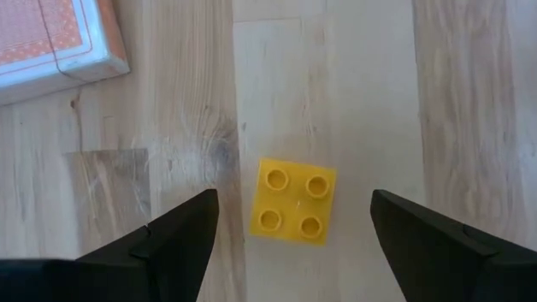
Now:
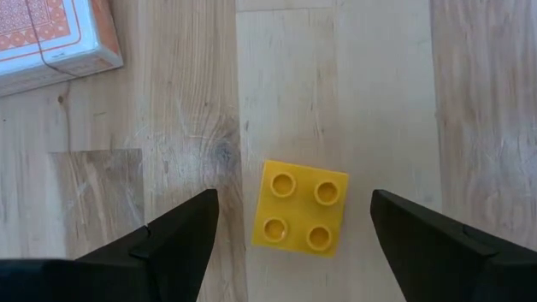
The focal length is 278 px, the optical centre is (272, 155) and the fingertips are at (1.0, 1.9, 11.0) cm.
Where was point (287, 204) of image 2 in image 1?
[281, 197]
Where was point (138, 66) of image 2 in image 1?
[143, 72]
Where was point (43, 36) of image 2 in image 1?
[58, 46]
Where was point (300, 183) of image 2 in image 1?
[293, 178]
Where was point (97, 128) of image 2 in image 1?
[106, 130]
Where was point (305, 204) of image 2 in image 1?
[297, 197]
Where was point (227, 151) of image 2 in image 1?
[226, 150]
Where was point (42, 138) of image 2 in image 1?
[56, 139]
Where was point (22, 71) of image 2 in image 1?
[39, 78]
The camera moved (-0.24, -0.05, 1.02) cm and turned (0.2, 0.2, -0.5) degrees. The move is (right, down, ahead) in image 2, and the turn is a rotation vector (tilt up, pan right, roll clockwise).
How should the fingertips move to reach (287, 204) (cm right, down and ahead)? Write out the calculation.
Same point in image 1: (281, 197)
Lens distortion: small
Corrected for the turn = (281, 197) rotated by (-0.2, -0.2, 0.5) degrees = (280, 198)
Disparity in x = 280 - 287 = -7 px, too small to triangulate
Estimated depth ~ 10.1 cm
Right of the camera = (x - centre x) * depth / focal length = (287 - 272) * 10.1 / 278 = 0.5 cm
Down from the camera = (y - centre y) * depth / focal length = (204 - 155) * 10.1 / 278 = 1.8 cm
From the fingertips = (right, down, depth) - fingertips = (0.5, 1.8, 10.1) - (1.0, 1.9, 11.0) = (-0.5, -0.1, -0.9) cm
Between the fingers? yes
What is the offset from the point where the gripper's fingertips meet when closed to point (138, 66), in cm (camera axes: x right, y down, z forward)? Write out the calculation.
Same point in image 1: (143, 72)
Lens distortion: small
Corrected for the turn = (143, 72) rotated by (-0.2, -0.2, 0.5) degrees = (143, 72)
Disparity in y = 72 - 66 = 6 px, too small to triangulate
Estimated depth ~ 12.2 cm
Right of the camera ~ -6.0 cm
Down from the camera ~ -4.0 cm
From the fingertips = (right, down, depth) - fingertips = (-6.0, -4.0, 12.2) - (1.0, 1.9, 11.0) = (-7.0, -5.9, 1.2) cm
Between the fingers? no
